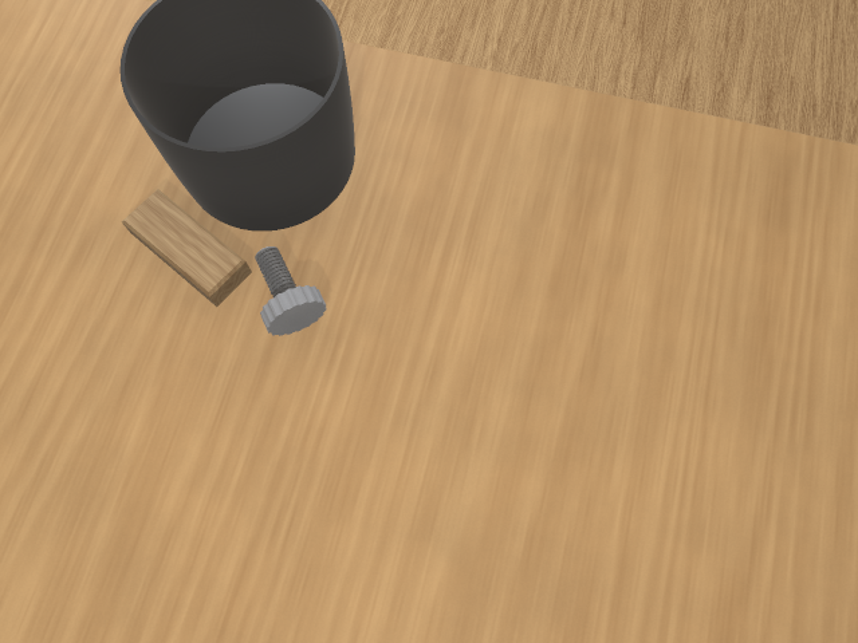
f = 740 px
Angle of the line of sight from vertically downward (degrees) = 20
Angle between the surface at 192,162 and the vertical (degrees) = 1
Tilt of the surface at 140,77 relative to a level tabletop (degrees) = 90
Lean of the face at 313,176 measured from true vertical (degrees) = 2
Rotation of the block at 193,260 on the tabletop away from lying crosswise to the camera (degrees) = 40
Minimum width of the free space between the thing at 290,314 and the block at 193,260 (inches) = 0.2
